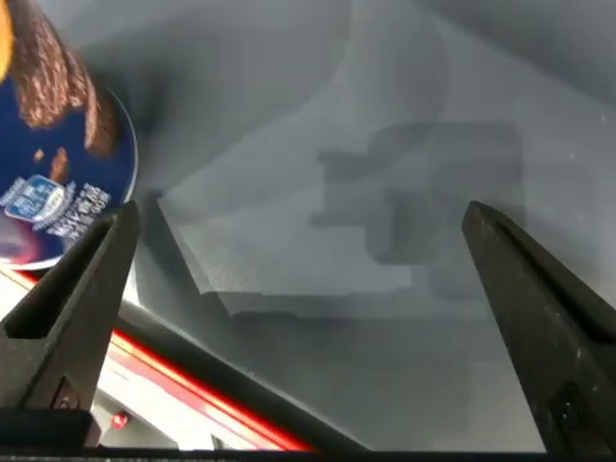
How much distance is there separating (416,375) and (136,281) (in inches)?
3.58

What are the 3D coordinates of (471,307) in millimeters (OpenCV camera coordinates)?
(50, 24, 135)

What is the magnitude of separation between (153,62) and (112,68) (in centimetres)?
1.4

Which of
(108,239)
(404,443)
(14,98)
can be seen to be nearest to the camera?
(14,98)

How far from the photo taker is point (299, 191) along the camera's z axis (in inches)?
5.31

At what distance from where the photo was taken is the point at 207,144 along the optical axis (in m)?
0.135

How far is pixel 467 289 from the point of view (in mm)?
136

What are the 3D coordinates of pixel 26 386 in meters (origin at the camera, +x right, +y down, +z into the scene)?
(-0.046, 0.025, 0.064)

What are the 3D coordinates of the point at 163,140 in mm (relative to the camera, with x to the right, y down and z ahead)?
(-47, -29, 134)

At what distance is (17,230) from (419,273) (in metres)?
0.113

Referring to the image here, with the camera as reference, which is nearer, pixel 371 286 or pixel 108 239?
pixel 108 239

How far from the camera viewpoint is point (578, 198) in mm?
145

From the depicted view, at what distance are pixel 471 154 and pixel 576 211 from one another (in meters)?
0.038

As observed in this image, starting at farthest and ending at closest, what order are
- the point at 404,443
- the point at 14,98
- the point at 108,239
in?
1. the point at 404,443
2. the point at 108,239
3. the point at 14,98

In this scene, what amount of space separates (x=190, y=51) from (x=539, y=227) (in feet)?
0.420

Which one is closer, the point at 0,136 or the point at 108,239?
the point at 0,136

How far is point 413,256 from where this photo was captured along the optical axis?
13.5 centimetres

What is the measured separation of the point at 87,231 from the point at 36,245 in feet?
0.063

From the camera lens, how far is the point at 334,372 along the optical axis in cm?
12.7

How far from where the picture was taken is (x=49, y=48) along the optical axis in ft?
0.281

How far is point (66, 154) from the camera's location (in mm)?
96

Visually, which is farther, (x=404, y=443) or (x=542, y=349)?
(x=404, y=443)

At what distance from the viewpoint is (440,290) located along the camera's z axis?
0.134 meters
